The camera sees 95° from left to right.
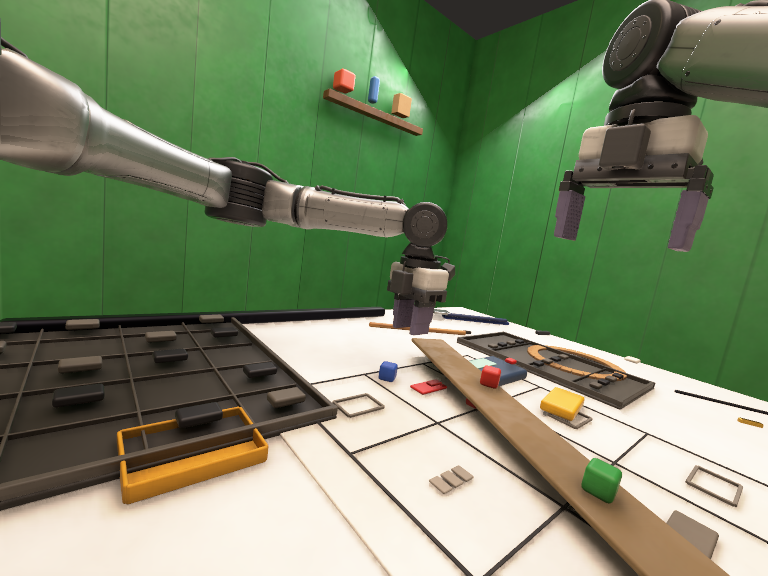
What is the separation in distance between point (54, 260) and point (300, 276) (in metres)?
1.050

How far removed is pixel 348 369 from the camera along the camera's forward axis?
0.636 m

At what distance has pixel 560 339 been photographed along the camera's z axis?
3.697 feet

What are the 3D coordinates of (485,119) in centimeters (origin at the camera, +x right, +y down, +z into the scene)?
(71.3, -118.3, 248.0)

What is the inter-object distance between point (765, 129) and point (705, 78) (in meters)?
1.830

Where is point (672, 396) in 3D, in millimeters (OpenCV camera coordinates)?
(611, 230, 748)

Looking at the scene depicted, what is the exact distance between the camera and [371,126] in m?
2.149

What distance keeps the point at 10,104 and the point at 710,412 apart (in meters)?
1.102

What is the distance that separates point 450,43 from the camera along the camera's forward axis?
240.4 cm

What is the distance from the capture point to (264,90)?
173.0 cm

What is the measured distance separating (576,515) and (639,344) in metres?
1.798

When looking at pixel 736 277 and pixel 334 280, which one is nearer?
pixel 736 277

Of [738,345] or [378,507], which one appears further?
[738,345]

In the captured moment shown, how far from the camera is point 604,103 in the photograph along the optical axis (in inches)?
75.04

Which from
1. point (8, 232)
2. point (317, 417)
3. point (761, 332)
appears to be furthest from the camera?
point (761, 332)

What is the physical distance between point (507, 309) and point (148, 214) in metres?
2.060

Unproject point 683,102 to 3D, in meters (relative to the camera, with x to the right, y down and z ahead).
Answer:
(0.274, -0.169, 0.323)

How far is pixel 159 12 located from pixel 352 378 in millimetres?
1733

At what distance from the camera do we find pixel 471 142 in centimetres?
256.9

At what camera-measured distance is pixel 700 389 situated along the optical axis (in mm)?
821

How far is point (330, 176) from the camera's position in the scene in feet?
6.714

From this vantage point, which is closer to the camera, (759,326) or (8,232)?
(8,232)

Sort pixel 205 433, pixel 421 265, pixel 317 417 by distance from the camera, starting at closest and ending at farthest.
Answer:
1. pixel 205 433
2. pixel 317 417
3. pixel 421 265
